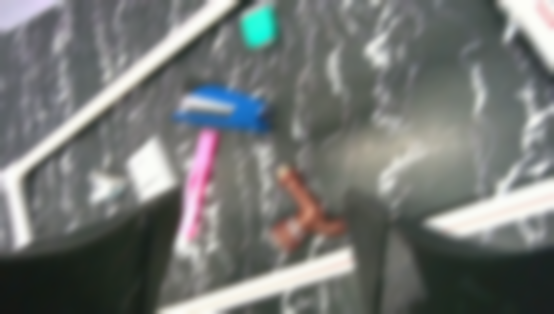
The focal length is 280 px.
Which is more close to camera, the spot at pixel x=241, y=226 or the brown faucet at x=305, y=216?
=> brown faucet at x=305, y=216
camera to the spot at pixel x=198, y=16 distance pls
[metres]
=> 0.408
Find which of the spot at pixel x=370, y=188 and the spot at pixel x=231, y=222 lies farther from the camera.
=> spot at pixel x=231, y=222
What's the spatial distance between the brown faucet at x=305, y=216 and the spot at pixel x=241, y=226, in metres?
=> 0.107
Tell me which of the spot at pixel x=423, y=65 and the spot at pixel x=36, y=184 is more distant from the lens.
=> spot at pixel x=36, y=184
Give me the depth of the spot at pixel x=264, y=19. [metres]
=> 0.366
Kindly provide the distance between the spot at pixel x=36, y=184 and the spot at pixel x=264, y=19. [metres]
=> 0.600
